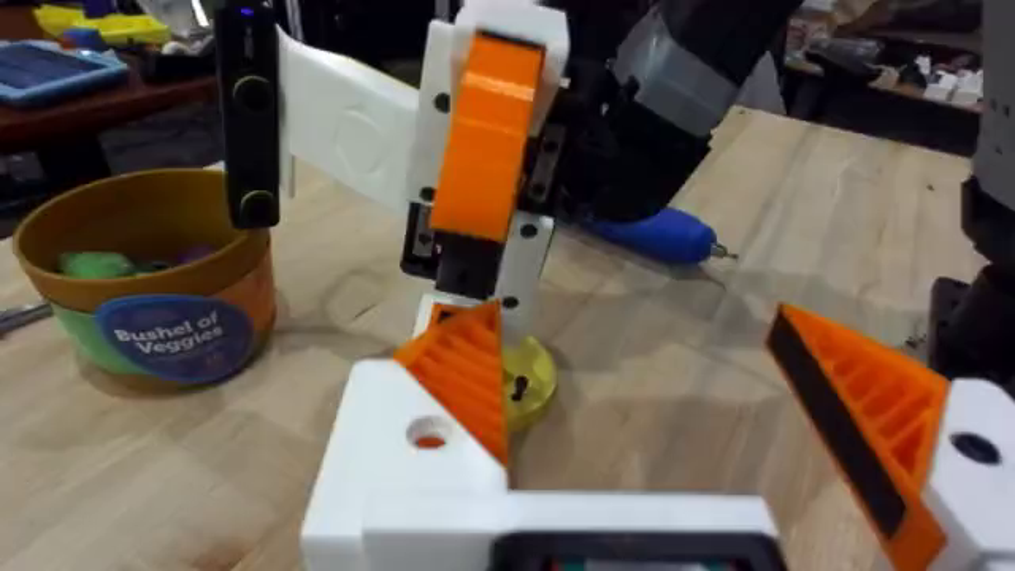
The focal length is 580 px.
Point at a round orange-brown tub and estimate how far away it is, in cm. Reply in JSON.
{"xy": [175, 324], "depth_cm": 33.7}
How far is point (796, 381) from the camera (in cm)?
18.5
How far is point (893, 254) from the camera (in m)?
0.563
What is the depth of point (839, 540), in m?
0.313
